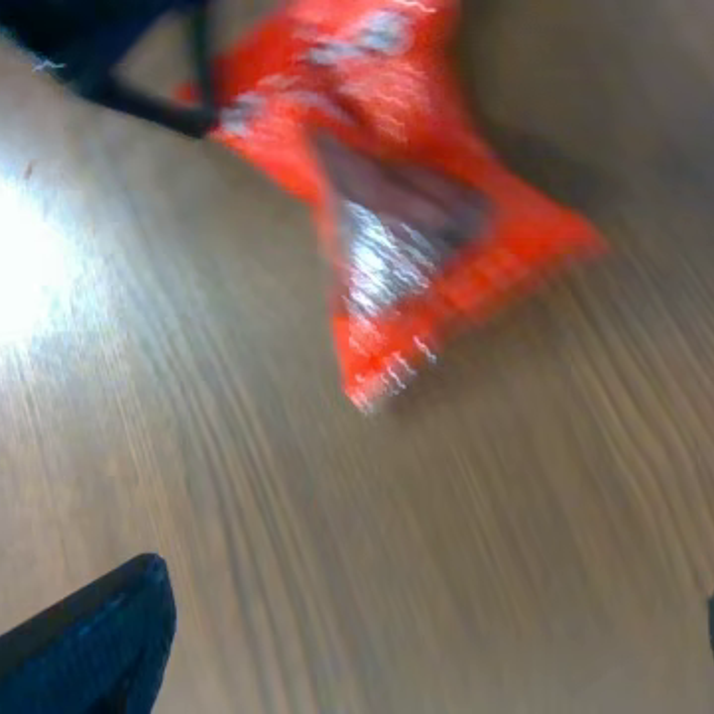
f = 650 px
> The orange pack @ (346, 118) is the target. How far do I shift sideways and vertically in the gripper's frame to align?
1.5in left; 2.0in up.
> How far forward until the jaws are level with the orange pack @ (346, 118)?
7.9in.
